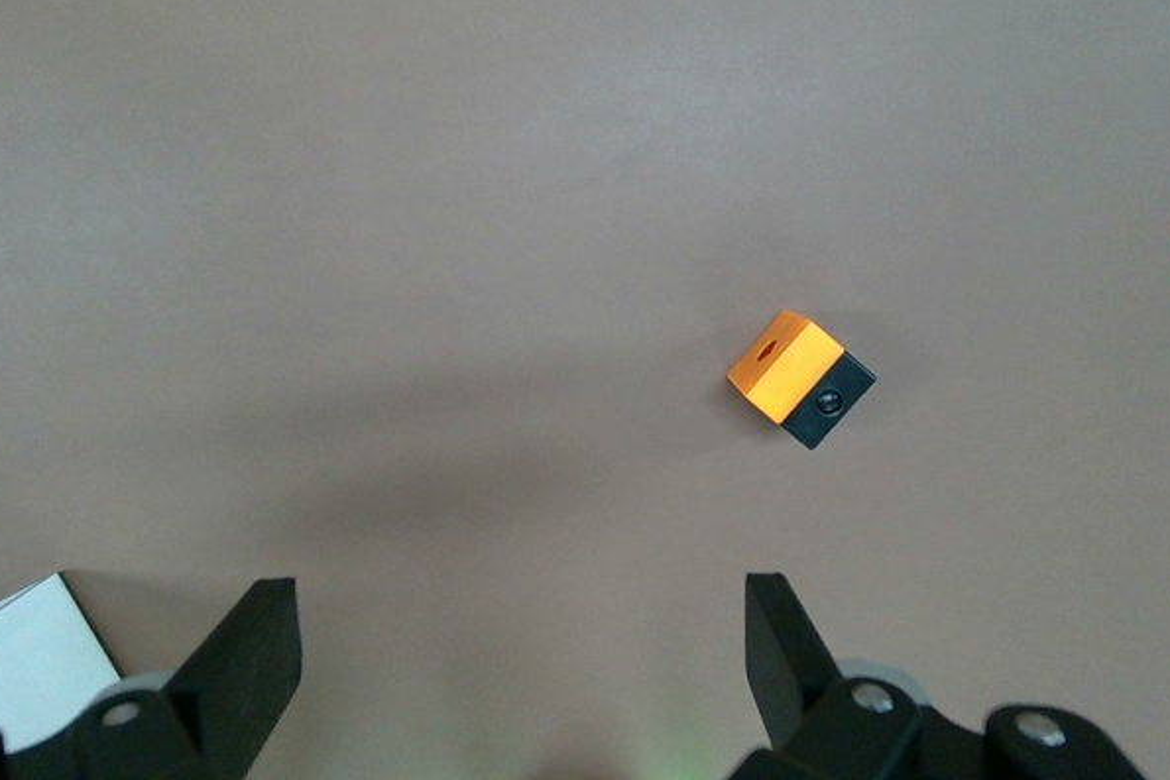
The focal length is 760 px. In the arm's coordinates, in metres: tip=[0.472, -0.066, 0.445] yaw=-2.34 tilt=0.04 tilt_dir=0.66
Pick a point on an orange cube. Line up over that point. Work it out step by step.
Orange cube: pixel (799, 378)
Where the gripper would land: (575, 323)
Gap right in the picture: about 0.159 m
Gap up in the picture: about -0.031 m
Picture right, in the arm's axes = (cos(yaw), sin(yaw)) = (cos(-2.34), sin(-2.34)) = (-0.696, -0.718)
Picture up, in the arm's axes = (-sin(yaw), cos(yaw)) = (0.718, -0.696)
Move = gap right * picture right + gap up * picture up = 0.159 * (-0.696, -0.718) + (-0.031) * (0.718, -0.696) = (-0.133, -0.093) m
Goal = tip + move = (0.472, -0.066) + (-0.133, -0.093) = (0.339, -0.159) m
Length of the move = sqrt((-0.133)^2 + (-0.093)^2) = 0.162 m
Lined up before the move (within 0.02 m)? 0.162 >= 0.02, so no
